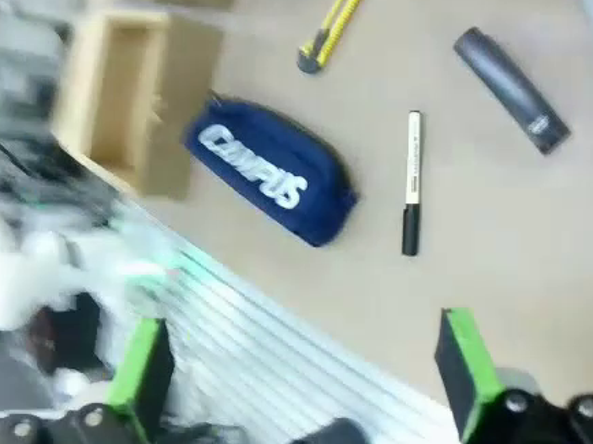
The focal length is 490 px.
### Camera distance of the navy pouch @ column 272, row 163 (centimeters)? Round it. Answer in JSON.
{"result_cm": 52}

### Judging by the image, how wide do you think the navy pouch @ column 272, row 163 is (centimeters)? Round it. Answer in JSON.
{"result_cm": 10}

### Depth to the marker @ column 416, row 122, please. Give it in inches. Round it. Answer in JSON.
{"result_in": 18}

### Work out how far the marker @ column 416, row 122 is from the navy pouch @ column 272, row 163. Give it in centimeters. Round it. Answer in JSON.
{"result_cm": 16}

